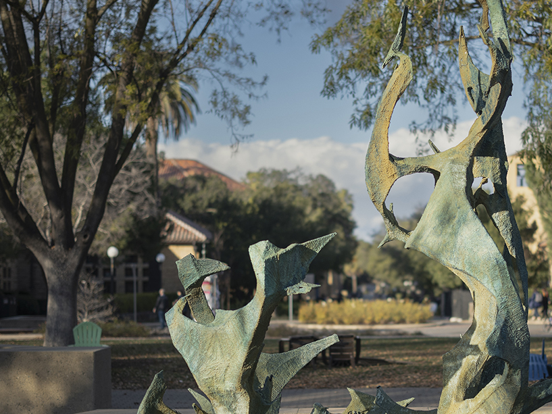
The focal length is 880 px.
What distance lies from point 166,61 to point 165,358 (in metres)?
6.74

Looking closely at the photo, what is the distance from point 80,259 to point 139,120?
2668 millimetres

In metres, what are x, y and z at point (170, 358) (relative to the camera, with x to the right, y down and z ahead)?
(-2.36, 3.42, 20.04)

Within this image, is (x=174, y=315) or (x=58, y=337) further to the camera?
(x=58, y=337)

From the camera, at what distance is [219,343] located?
610 cm

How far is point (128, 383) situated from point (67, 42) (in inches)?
255

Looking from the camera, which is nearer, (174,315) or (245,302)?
(174,315)

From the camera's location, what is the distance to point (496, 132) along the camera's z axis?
6.98m

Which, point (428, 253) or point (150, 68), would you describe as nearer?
point (428, 253)

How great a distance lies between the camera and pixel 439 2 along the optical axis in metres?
15.3

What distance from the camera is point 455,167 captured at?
673cm

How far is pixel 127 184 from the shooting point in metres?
35.2

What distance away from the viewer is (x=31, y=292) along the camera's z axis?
49700 mm

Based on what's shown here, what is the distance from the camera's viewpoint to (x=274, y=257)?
5807mm

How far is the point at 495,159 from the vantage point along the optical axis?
691cm

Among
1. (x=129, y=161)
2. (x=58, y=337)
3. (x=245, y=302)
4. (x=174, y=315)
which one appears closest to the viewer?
(x=174, y=315)

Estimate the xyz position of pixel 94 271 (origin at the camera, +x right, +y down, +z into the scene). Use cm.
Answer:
(-944, 341, 4716)

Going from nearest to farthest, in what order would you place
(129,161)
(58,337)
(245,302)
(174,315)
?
(174,315)
(58,337)
(129,161)
(245,302)

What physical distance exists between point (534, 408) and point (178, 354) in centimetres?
1542

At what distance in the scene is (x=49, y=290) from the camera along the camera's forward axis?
53.5 ft

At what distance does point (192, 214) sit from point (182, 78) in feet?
131

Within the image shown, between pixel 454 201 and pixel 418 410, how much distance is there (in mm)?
1764

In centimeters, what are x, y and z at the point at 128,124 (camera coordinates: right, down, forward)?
(-308, -172, 1899)
